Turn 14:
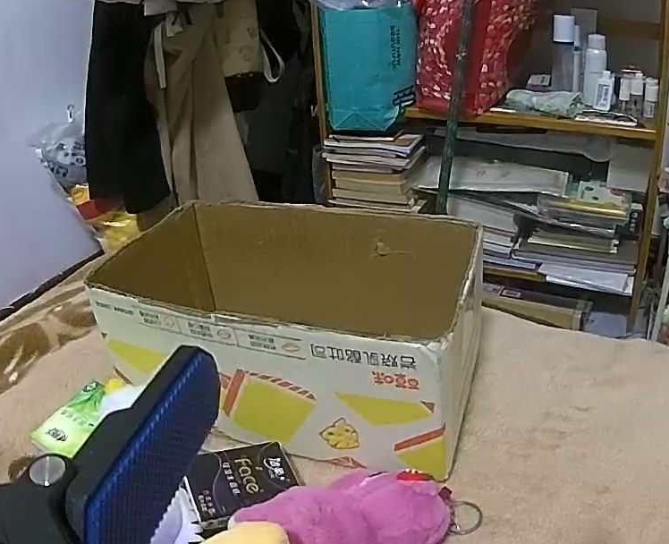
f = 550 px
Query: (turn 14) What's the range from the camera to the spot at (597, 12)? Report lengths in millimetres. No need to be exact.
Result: 899
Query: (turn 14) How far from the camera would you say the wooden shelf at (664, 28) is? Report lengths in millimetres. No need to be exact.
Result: 707
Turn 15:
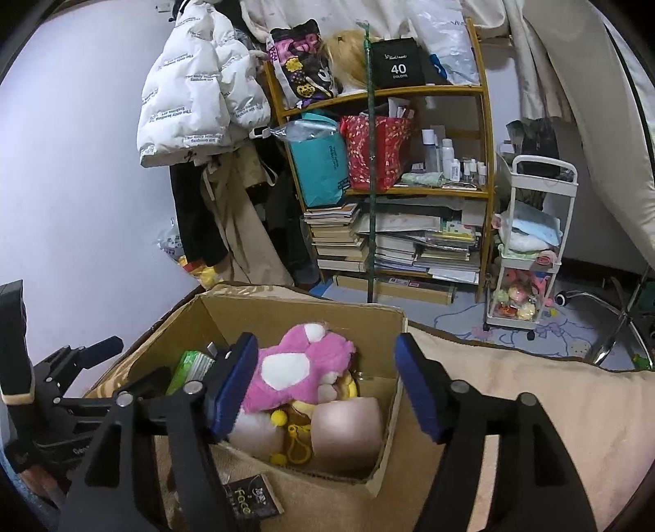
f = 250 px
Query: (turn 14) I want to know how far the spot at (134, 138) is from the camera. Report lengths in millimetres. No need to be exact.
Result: 1097
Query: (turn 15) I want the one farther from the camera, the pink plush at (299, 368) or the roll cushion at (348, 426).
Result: pink plush
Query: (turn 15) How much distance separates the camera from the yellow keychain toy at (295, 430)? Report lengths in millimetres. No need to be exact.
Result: 213
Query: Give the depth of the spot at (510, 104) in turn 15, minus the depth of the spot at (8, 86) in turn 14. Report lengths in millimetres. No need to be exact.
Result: -483
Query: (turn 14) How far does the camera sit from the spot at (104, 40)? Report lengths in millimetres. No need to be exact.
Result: 999
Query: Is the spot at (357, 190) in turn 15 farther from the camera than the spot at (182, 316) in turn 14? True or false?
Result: True
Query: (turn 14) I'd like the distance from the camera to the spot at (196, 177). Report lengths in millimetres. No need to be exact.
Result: 1219
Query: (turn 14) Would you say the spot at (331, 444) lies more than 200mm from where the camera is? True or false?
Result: True
